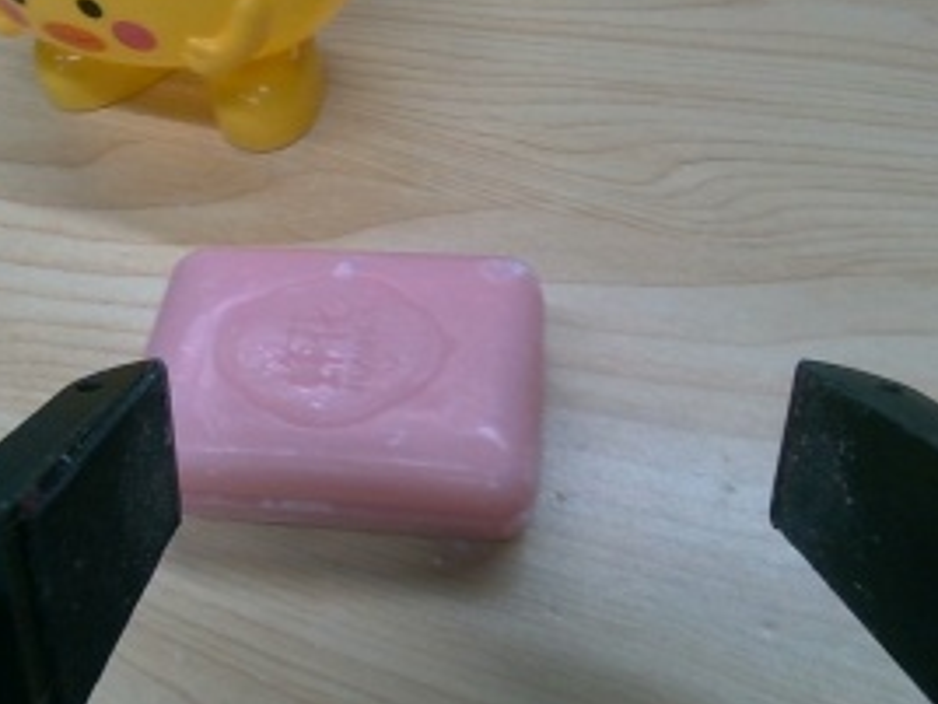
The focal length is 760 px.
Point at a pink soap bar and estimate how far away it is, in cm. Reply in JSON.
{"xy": [355, 362], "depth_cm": 14.0}
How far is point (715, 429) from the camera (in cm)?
15.7
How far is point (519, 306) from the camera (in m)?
0.144
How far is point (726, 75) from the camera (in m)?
0.209
